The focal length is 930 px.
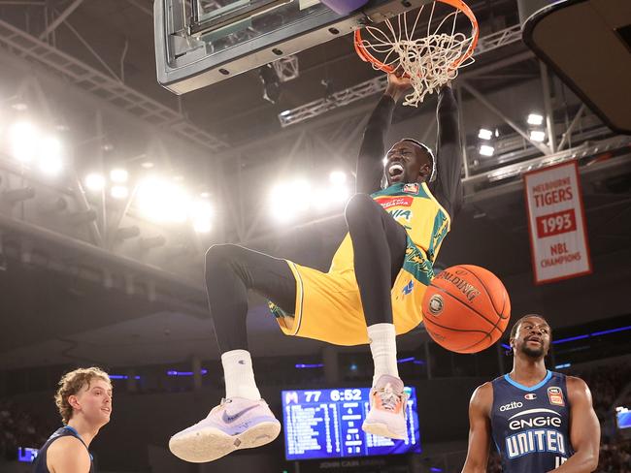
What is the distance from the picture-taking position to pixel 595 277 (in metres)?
18.4

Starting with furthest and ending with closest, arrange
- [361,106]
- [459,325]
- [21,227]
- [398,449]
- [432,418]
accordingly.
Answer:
[432,418]
[398,449]
[361,106]
[21,227]
[459,325]

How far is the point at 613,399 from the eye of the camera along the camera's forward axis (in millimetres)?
16922

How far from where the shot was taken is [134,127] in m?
13.1

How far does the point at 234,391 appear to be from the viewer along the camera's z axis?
3.85 m

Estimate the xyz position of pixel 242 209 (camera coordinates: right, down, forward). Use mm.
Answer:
(-1114, -406, 14078)

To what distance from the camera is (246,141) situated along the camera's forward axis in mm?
14555

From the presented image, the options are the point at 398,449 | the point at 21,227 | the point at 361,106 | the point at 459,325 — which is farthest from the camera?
the point at 398,449

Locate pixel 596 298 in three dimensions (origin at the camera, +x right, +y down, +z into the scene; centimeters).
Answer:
(567, 124, 1869)

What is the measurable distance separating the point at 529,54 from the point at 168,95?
5.42 meters

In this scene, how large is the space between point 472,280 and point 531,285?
15179 mm

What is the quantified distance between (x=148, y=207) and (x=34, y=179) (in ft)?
6.80

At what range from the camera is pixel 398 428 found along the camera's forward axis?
362cm

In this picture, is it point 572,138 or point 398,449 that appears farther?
point 398,449

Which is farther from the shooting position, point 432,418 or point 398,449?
point 432,418

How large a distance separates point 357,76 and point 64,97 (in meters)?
4.55

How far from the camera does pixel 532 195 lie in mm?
11664

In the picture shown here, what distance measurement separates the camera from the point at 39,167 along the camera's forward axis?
37.8 feet

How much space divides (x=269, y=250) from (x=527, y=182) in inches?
174

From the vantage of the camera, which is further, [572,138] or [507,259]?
[507,259]

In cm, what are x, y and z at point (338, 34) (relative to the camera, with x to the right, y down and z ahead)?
(10, -89, 409)

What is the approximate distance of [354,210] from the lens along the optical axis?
3910mm

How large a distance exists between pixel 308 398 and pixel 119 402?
189 inches
